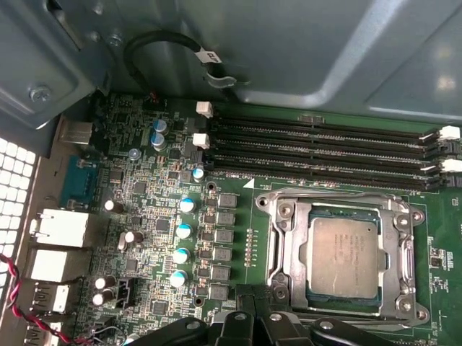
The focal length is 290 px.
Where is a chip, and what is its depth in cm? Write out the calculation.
Position in the image: (217, 291)
Opposite edges: (208, 292), (227, 292)
Size in pixels = 227 - 208 = 19 px
Real size: about 1.0 cm
Depth = focal length * real size / size in pixels = 290 * 1.0 / 19 = 15.3 cm
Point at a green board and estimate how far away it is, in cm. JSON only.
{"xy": [128, 114], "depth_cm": 18.3}
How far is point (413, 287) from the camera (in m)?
0.159
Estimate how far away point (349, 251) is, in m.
0.160
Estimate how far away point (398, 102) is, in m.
0.171
